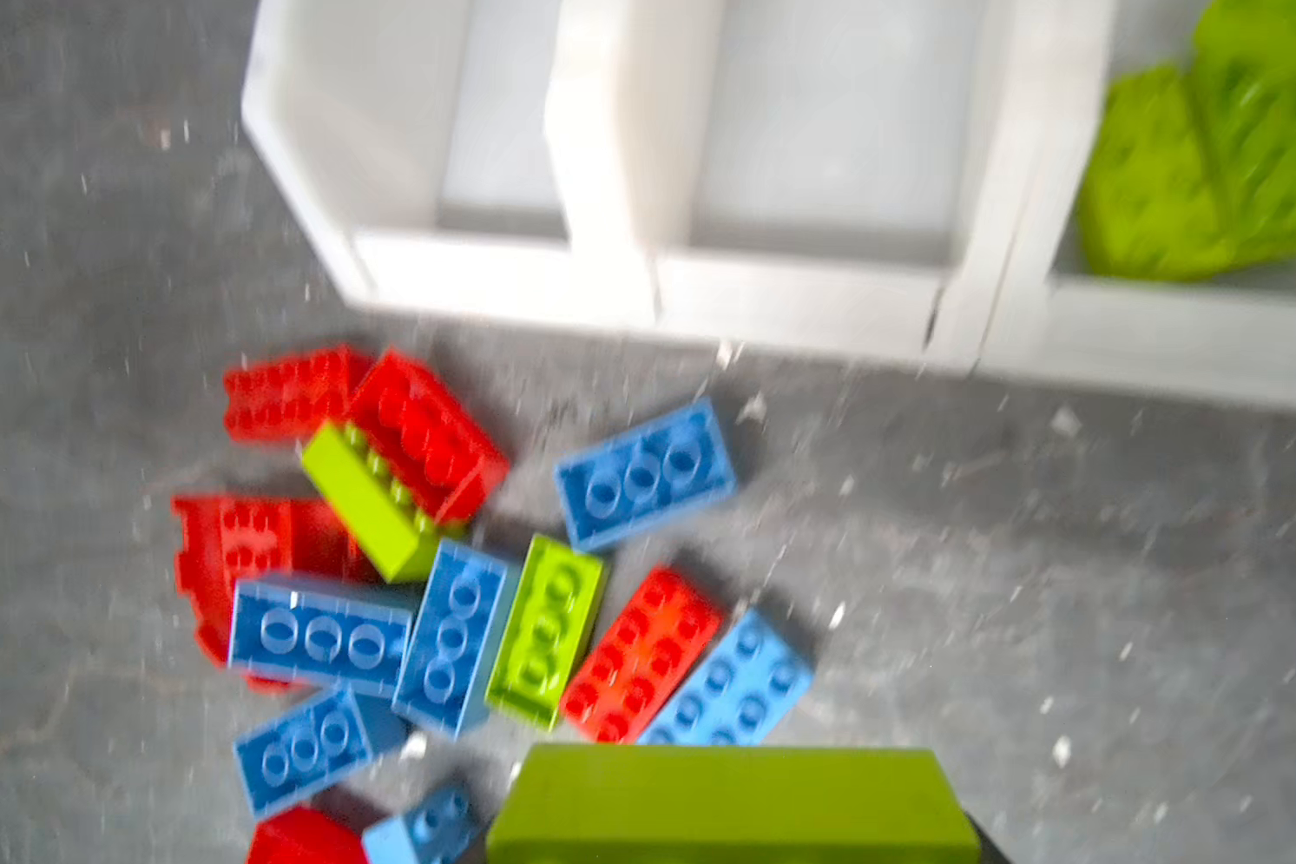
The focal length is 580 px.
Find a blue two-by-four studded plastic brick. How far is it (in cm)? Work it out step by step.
Location: (660, 471)
Endpoints: (563, 510), (725, 444)
Size in the image = sqrt((725 - 563)**2 + (510 - 444)**2) = 175 px
Actual size ~ 6.4 cm
Depth = focal length * actual size / size in the image = 580 * 6.4 / 175 = 21.2 cm
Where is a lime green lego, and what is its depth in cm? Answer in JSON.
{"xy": [724, 833], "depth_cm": 6.5}
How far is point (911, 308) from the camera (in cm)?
17.7
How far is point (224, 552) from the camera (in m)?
0.255
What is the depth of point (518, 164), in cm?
25.3
